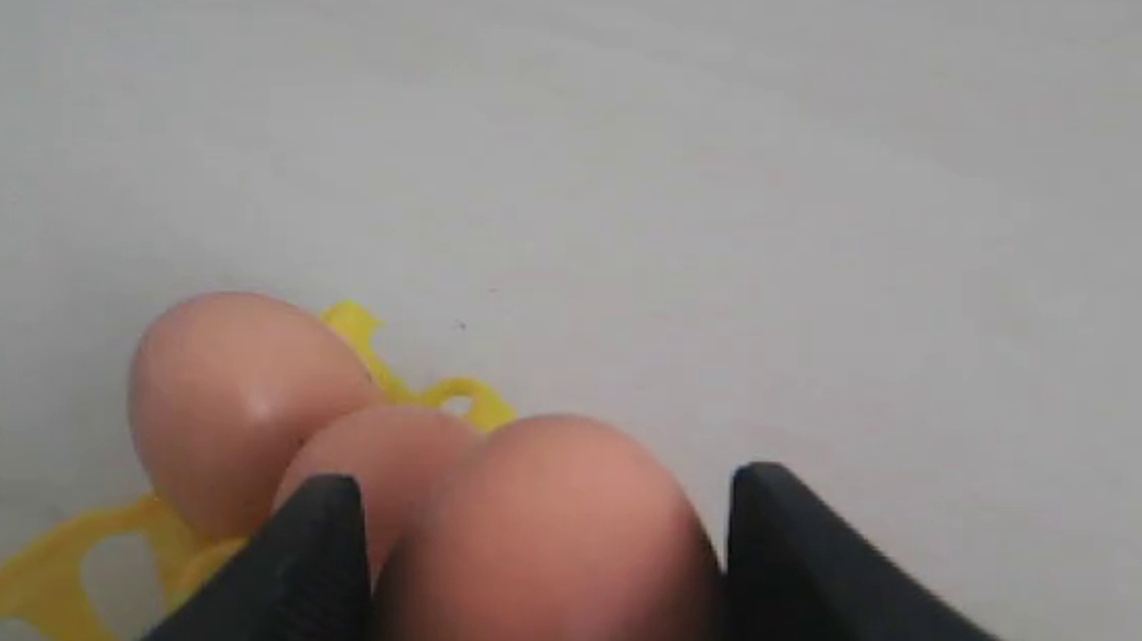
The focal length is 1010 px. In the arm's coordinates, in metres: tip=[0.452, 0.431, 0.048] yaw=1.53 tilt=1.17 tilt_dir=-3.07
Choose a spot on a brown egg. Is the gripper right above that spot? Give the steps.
Brown egg: pixel (545, 615)
Spot straight below the gripper: (543, 547)
Gap right in the image ≈ 0.004 m
Gap up in the image ≈ -0.017 m
Image right, in the arm's axes = (cos(yaw), sin(yaw)) = (cos(1.53), sin(1.53)) = (0.041, 0.999)
Image up, in the arm's axes = (-sin(yaw), cos(yaw)) = (-0.999, 0.041)
Move = gap right * image right + gap up * image up = 0.004 * (0.041, 0.999) + (-0.017) * (-0.999, 0.041) = (0.017, 0.003) m
Goal = tip + move = (0.452, 0.431) + (0.017, 0.003) = (0.469, 0.434) m
Distance to move = sqrt(0.017^2 + 0.003^2) = 0.017 m
Lined up (within 0.02 m)? 0.017 < 0.02, so yes
